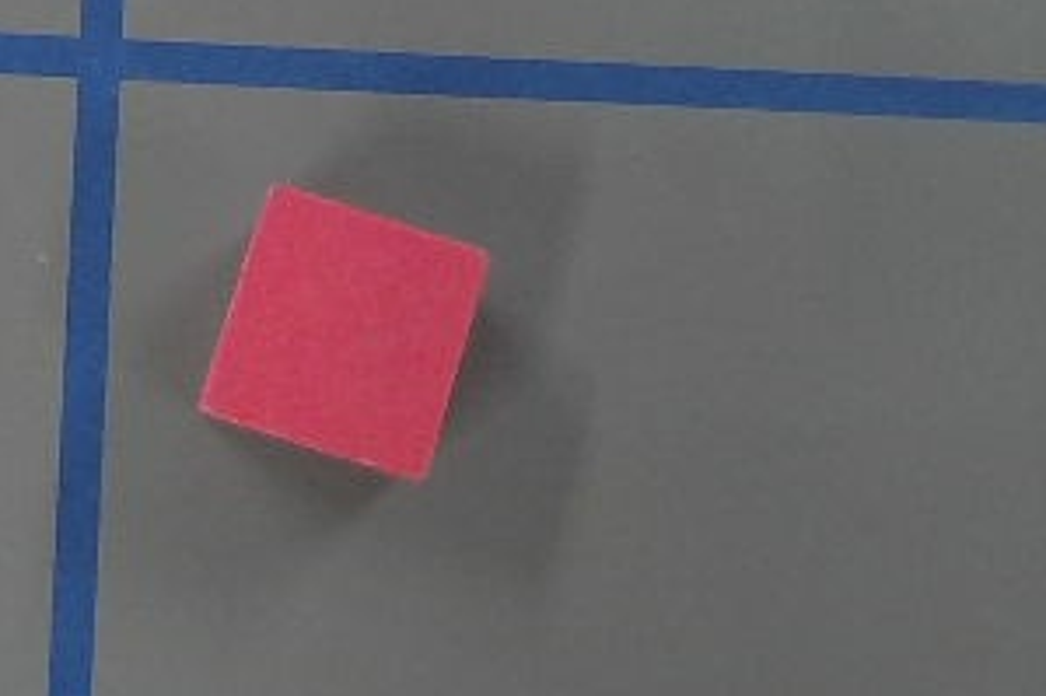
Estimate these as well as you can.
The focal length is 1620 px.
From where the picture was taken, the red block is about 33.9 cm away.
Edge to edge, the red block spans 4.8 cm.
